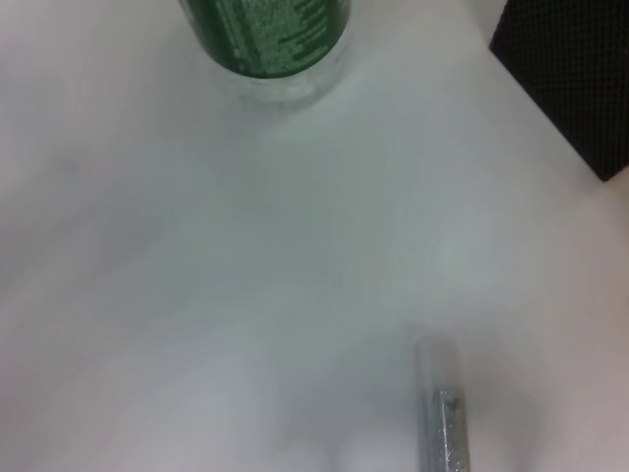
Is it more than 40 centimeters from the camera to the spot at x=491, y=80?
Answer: no
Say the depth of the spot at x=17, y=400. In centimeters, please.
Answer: 22.9 centimeters
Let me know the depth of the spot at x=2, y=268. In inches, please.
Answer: 9.5 inches
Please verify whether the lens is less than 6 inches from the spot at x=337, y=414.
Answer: no
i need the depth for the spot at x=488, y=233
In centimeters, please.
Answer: 23.0 centimeters
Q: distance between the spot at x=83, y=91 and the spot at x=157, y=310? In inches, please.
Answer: 3.9 inches
